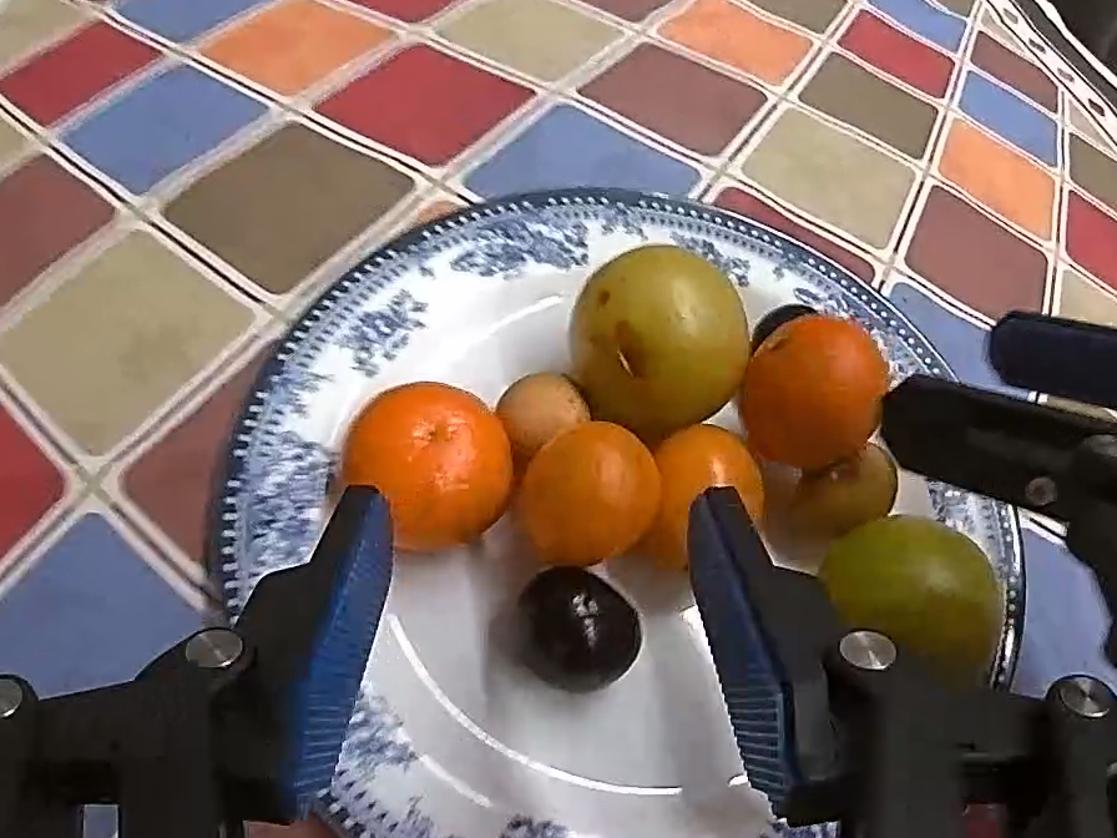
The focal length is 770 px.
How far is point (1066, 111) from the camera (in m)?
0.399
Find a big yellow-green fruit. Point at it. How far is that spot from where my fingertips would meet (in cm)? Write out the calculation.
Where the fingertips would meet: pixel (538, 511), depth ≈ 13.1 cm
Big yellow-green fruit: pixel (656, 327), depth ≈ 18.1 cm
Forward = object depth - fingertip depth = 18.1 - 13.1 = 5.0 cm
Right of the fingertips ≈ 2.8 cm
Down from the fingertips ≈ -3.1 cm
Total distance = √(forward² + right² + down²) = √(5.0² + 2.8² + (-3.1)²) = 6.5 cm
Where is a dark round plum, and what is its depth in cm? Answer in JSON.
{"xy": [580, 631], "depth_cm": 15.2}
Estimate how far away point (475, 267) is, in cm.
23.2
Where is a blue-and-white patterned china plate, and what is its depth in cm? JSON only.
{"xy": [607, 817], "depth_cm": 14.1}
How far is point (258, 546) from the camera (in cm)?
16.6
